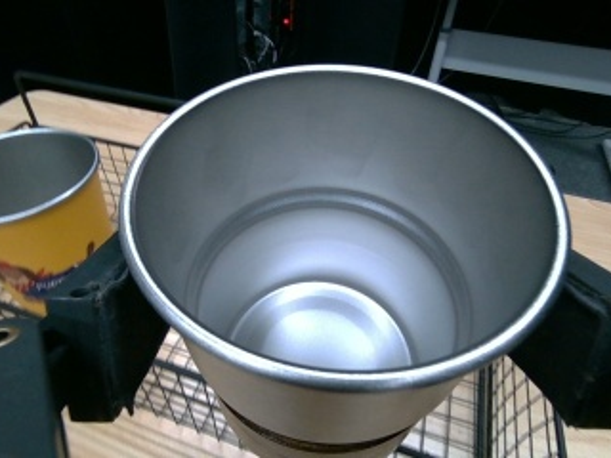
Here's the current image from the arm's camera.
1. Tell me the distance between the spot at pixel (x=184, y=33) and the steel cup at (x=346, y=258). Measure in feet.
Roughly 4.3 ft.
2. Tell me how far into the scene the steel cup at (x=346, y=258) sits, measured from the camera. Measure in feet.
Roughly 0.4 ft.
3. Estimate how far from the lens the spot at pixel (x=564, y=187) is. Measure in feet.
Roughly 4.7 ft.
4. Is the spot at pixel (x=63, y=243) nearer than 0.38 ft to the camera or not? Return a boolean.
False
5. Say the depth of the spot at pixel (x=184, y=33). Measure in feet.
Roughly 4.0 ft.
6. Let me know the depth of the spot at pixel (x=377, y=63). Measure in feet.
Roughly 5.0 ft.
